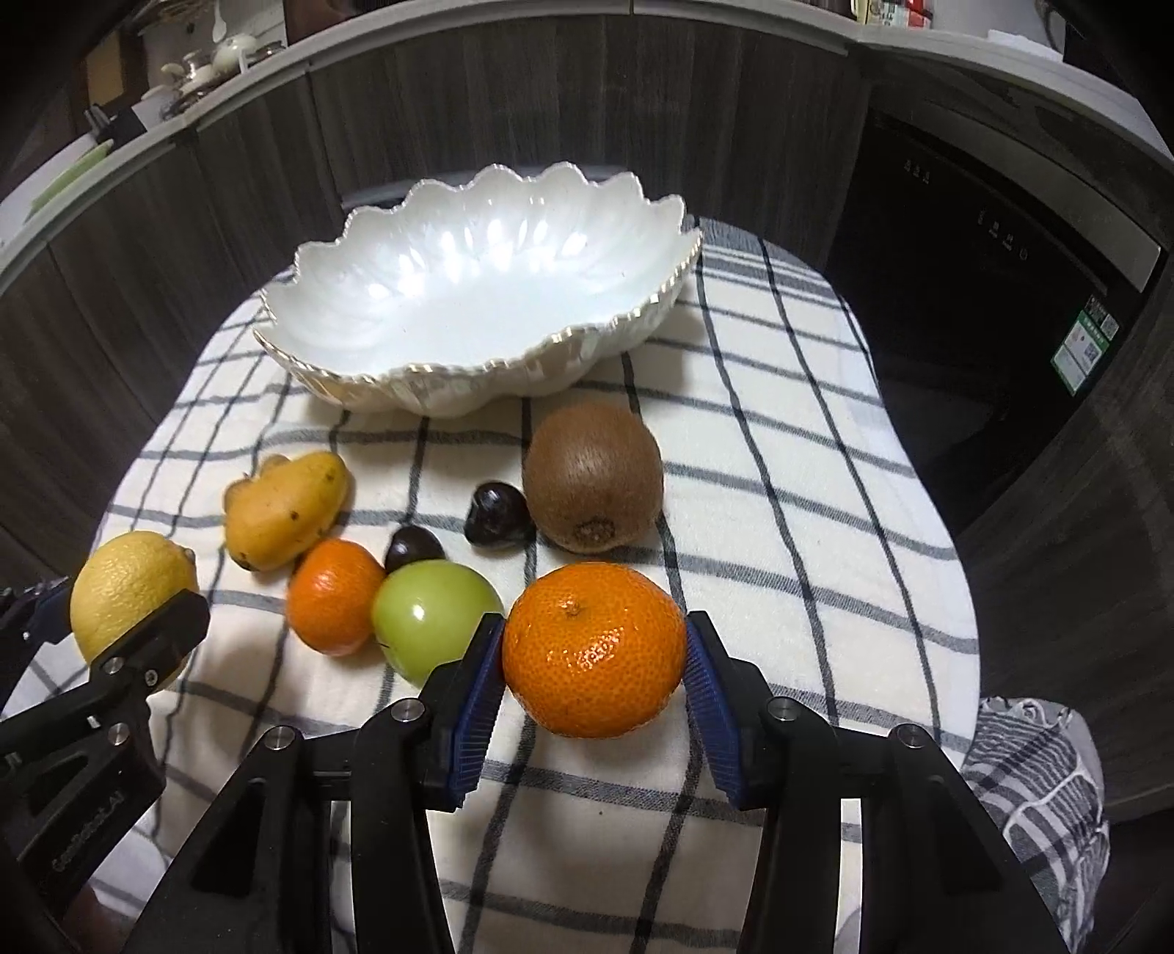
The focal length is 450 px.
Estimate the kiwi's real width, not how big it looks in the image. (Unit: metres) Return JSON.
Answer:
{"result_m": 0.054}
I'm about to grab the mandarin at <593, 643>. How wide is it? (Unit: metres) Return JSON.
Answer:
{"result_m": 0.043}
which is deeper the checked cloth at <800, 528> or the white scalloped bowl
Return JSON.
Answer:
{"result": "white scalloped bowl"}
